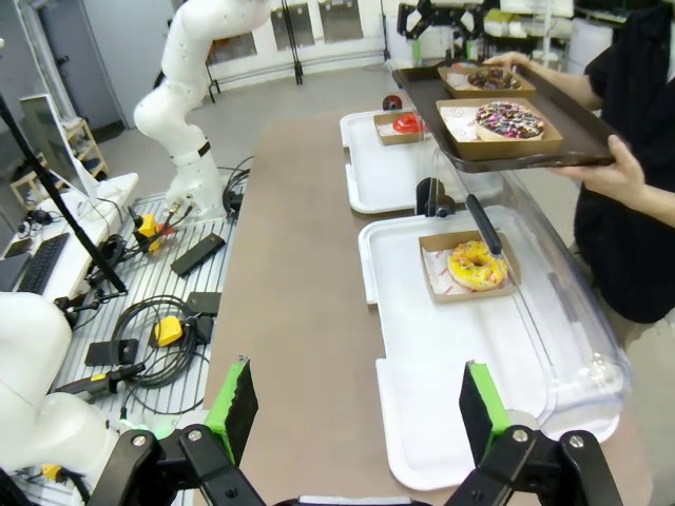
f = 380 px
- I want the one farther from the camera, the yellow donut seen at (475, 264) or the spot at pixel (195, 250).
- The farther one is the spot at pixel (195, 250).
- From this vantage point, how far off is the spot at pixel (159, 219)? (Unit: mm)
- Looks like 1087 mm.
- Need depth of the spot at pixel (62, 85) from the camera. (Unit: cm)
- It's roughly 308.6 cm from the lens.
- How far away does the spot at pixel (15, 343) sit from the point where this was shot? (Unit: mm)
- Somewhere near 316 mm.
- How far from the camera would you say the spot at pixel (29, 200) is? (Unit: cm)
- Roughly 212.0 cm.
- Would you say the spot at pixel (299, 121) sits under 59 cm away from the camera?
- No
